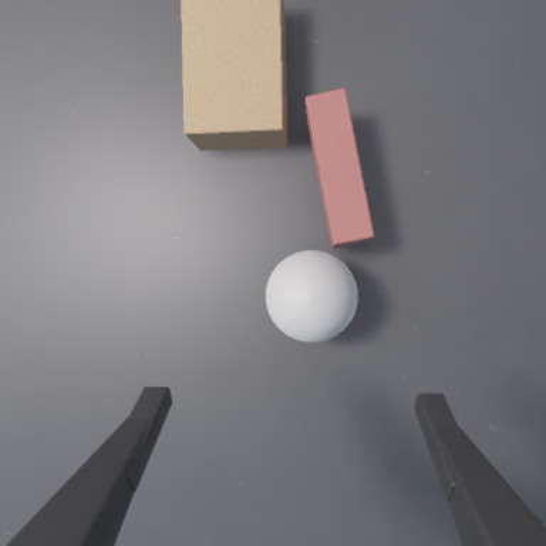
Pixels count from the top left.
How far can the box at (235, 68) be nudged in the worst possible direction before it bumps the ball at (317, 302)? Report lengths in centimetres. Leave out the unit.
7.6
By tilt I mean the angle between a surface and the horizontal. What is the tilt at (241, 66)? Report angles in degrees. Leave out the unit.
0
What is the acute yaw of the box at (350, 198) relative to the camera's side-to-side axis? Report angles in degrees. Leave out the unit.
79
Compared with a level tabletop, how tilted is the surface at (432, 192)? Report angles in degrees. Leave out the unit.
0
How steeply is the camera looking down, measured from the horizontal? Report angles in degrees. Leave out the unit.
82
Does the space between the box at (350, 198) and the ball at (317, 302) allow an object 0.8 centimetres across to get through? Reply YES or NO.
NO
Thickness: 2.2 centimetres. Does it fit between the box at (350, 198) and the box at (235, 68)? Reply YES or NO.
NO
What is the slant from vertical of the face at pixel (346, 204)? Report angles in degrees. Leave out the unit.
90
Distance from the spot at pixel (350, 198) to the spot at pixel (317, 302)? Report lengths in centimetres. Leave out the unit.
6.5
